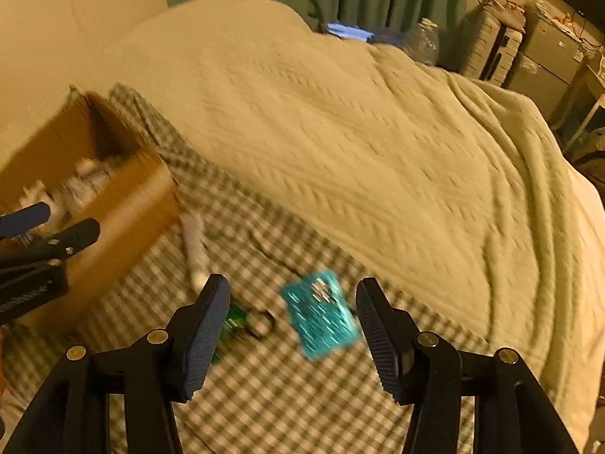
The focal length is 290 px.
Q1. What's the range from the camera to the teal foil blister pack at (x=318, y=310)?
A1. 32.5 centimeters

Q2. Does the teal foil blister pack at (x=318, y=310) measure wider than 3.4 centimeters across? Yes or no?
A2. yes

